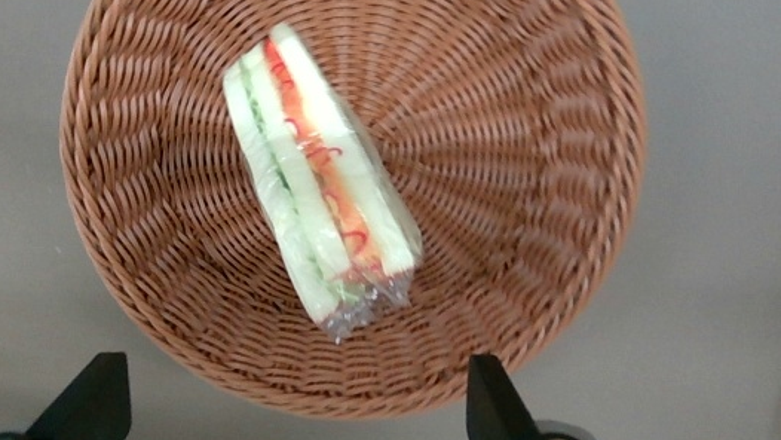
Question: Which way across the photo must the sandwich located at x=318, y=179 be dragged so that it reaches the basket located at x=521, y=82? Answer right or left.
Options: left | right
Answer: right

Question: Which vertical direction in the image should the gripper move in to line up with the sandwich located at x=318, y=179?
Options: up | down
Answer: up

